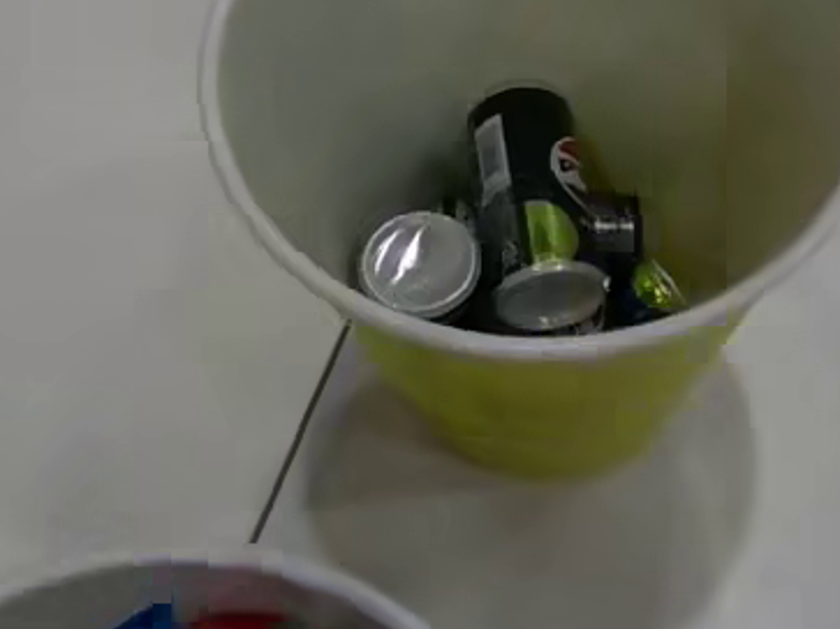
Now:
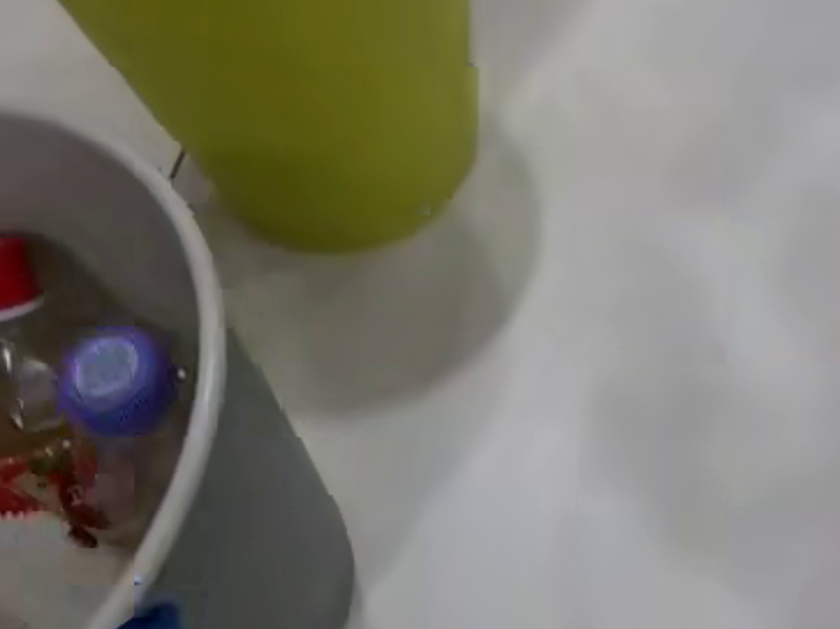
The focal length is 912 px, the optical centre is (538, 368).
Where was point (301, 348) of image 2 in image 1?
[482, 592]
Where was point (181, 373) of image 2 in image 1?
out of view
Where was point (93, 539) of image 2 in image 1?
out of view
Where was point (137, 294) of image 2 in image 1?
out of view
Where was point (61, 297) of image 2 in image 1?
out of view
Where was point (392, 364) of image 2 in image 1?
out of view
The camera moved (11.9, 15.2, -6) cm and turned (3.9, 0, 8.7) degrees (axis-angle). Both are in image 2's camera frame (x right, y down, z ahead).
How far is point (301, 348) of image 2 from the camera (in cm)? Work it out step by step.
Match in image 1: (482, 592)
Lens distortion: small
Corrected for the turn = (482, 592) rotated by (-3.9, 0, -8.7) degrees = (521, 665)
Parallax in y = 665 - 348 = 317 px
Pixels from centre = 665 - 368 = 297 px
Depth = (focal length · move down - pixels from centre · move ahead) / parallax = (912 · 15.2 - 297 · (-6)) / 317 = (13862.4 - (-1782)) / 317 = 15644.4 / 317 = 49.4 cm
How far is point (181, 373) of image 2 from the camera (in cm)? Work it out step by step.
Match in image 1: out of view, so can't triangulate
Depth by eye ≈ 27.3 cm
